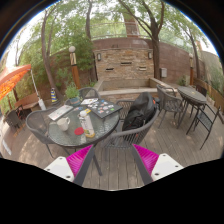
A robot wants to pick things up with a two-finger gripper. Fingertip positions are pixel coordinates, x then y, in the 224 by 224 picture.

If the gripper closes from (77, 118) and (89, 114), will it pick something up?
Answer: Yes

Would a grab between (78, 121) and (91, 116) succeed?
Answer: No

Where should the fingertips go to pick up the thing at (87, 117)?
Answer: [[78, 118], [89, 115]]

